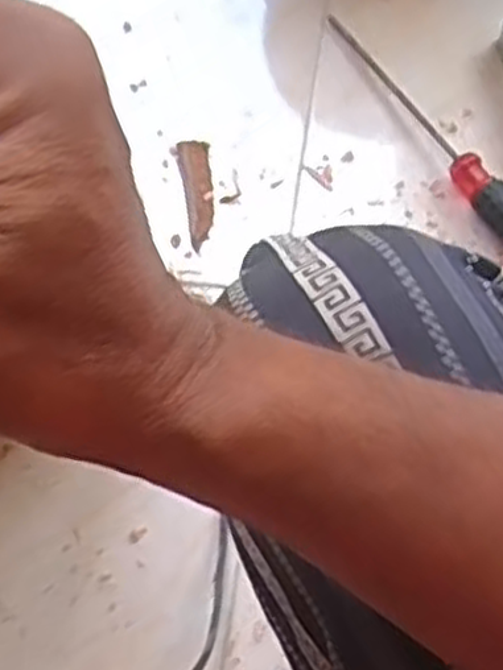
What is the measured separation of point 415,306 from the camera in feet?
1.08

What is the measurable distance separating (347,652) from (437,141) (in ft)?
1.97

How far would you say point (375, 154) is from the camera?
85.6 cm

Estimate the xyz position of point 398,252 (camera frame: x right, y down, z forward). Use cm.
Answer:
(5.4, -3.1, 34.5)

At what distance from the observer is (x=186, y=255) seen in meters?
0.84

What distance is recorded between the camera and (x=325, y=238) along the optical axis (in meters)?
0.36

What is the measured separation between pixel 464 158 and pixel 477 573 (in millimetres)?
642

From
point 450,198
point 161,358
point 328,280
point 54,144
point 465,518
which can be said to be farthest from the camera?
point 450,198

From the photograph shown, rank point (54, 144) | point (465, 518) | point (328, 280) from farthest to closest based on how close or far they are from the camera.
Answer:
1. point (328, 280)
2. point (465, 518)
3. point (54, 144)

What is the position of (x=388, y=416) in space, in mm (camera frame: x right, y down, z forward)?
(35, 20, 234)

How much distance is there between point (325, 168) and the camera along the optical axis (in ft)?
2.81

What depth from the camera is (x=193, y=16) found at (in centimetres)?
89.7

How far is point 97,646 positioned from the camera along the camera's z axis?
0.75 m

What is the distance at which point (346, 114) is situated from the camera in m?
0.88

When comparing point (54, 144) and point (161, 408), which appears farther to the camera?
point (161, 408)

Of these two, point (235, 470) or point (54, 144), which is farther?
point (235, 470)

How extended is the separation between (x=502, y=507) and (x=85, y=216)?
131 millimetres

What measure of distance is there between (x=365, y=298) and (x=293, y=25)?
65.5 cm

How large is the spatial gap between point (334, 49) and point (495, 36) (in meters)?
0.15

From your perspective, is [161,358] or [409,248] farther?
[409,248]

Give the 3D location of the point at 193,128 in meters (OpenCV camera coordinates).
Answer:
(-0.053, -0.192, 0.880)

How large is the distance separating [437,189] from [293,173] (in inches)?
5.18

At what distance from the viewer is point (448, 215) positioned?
833 mm
